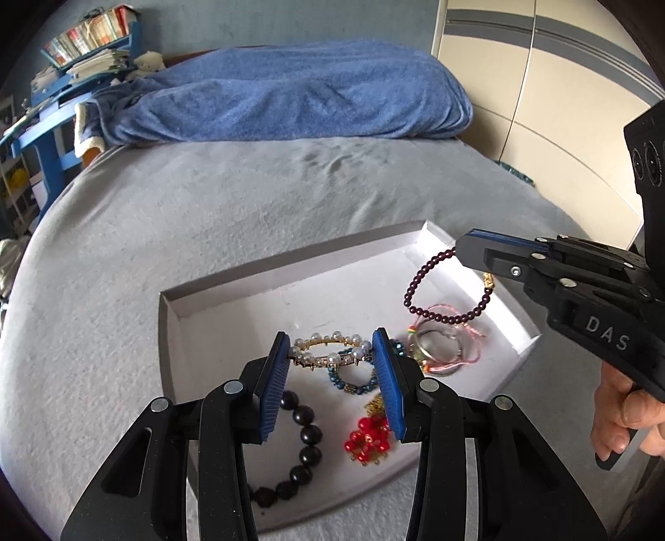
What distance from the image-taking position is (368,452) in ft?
0.44

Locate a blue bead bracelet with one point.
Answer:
(353, 381)

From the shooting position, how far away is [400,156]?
58.1 centimetres

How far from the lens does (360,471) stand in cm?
13.1

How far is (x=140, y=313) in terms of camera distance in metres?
0.20

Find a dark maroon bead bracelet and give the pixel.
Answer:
(441, 310)

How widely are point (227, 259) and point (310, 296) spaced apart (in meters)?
0.11

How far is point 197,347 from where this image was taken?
0.18 m

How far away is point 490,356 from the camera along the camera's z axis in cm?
20.1

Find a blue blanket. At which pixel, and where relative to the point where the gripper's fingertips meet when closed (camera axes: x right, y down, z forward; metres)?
(291, 104), offset (-0.121, -0.535, 0.494)

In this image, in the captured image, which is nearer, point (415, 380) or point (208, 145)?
point (415, 380)

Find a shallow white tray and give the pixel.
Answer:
[291, 283]

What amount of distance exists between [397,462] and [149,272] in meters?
0.30

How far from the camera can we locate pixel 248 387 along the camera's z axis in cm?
7.9

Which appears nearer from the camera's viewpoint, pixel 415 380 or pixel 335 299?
pixel 415 380

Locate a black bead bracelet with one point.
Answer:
(306,441)

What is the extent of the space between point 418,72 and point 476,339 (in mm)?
905

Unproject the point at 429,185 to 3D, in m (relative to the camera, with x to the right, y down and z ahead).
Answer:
(0.193, -0.179, 0.466)

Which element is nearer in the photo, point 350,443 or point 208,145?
point 350,443

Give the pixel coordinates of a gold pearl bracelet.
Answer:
(328, 354)

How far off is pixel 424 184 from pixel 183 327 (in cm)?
47.0

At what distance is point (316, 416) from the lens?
0.16 m

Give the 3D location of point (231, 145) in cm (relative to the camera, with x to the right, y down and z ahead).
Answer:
(-26.8, -34.5, 57.8)
